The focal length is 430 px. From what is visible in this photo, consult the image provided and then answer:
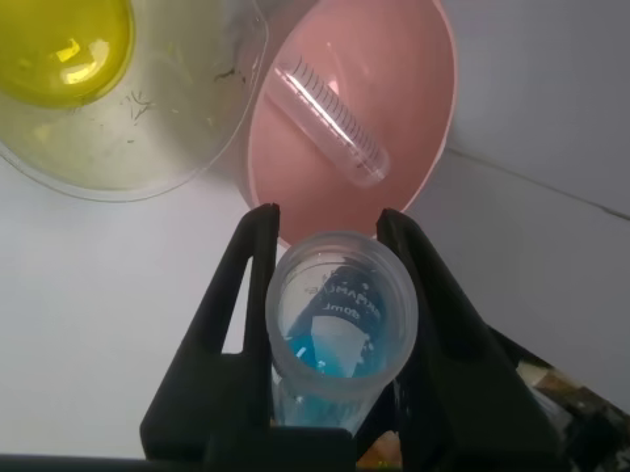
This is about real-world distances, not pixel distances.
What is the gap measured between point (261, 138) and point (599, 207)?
0.917ft

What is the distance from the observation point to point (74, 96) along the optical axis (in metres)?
0.193

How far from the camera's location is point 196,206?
26.7cm

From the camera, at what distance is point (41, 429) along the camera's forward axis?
265mm

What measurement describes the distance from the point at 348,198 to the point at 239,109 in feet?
0.338

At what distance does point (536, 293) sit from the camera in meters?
0.515

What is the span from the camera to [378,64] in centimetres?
26.7

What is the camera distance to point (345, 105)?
273 mm

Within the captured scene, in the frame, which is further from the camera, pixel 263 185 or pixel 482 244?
pixel 482 244

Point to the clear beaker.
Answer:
[96, 106]

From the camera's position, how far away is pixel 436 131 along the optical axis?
27.5 cm

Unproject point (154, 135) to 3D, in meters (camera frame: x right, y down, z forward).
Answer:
(-0.088, -0.055, 0.229)

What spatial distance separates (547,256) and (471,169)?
122 millimetres

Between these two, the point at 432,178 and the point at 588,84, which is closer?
the point at 588,84

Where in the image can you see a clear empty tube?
[331,125]

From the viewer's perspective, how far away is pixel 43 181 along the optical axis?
7.93 inches

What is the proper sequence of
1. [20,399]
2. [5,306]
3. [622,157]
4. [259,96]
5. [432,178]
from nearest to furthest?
[259,96]
[5,306]
[20,399]
[622,157]
[432,178]

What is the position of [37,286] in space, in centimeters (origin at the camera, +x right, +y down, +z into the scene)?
(-15.2, 2.8, 22.3)

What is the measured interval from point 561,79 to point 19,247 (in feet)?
1.112
